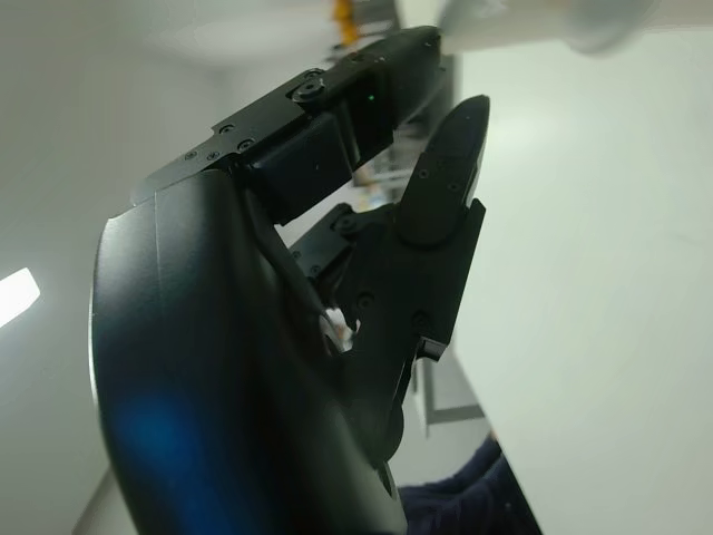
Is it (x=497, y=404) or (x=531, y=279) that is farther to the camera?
(x=497, y=404)

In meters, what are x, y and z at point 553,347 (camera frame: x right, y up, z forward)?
(0.227, -0.098, 0.365)

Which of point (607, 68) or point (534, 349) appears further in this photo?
point (534, 349)

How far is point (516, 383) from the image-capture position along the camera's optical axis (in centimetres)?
47.4

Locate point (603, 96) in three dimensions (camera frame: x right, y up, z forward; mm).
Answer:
(186, 118, 238)

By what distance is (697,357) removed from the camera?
20.3 cm

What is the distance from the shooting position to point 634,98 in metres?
0.213

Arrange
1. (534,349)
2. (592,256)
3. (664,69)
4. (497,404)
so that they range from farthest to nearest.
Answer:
(497,404) > (534,349) > (592,256) > (664,69)

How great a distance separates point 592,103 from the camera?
9.81 inches

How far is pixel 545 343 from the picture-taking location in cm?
37.7

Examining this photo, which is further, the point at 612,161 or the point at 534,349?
the point at 534,349

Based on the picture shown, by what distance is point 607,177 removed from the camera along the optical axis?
248mm

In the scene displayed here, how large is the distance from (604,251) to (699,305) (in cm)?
7.8

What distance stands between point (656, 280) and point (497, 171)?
230 mm

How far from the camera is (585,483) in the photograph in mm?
349

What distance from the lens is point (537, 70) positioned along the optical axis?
0.306m

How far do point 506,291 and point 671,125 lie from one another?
0.949 ft

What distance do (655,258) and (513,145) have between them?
19.8 centimetres

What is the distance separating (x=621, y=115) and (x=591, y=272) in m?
0.127

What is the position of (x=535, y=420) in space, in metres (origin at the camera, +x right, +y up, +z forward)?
(0.249, -0.216, 0.439)

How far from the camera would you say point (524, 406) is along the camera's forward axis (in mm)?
462

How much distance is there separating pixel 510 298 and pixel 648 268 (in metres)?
0.218

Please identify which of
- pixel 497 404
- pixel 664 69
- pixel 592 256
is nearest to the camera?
pixel 664 69
